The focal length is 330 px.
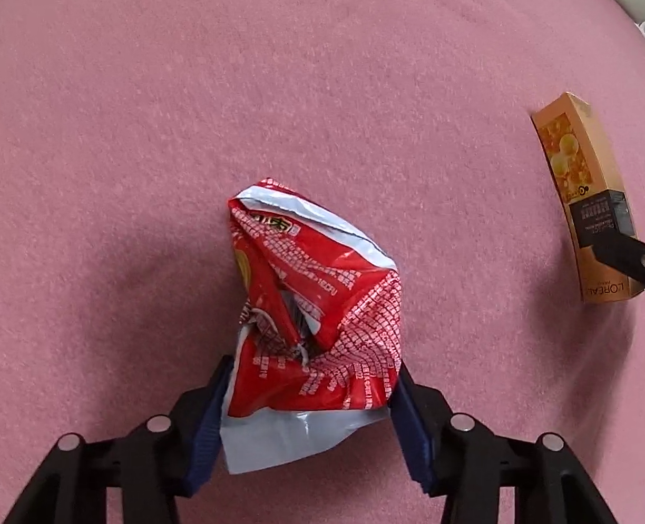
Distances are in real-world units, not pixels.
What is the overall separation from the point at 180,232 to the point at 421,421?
3.76 inches

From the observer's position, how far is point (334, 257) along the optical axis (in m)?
0.086

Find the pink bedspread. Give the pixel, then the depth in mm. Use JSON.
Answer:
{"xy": [125, 139], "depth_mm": 104}

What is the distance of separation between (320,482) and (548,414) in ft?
0.392

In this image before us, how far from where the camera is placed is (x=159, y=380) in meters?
0.093

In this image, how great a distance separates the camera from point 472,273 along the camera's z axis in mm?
123

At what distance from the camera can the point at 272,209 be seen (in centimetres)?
9.4

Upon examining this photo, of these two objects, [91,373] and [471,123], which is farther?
[471,123]

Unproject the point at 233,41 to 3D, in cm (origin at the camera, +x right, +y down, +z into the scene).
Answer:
(-4.0, -10.3, 12.1)

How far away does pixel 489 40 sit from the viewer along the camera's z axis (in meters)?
0.162

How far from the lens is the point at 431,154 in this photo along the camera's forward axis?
0.129 m

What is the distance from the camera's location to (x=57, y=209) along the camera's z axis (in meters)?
0.094

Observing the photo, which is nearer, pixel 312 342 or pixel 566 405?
pixel 312 342

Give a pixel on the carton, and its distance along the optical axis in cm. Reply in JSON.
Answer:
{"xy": [583, 193], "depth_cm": 12.4}

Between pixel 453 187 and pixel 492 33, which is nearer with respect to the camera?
pixel 453 187

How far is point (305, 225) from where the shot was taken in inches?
3.54

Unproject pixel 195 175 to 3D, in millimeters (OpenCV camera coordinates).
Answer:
(-45, -32, 107)

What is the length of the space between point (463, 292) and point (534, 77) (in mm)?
177

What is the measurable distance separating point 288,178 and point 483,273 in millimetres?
87
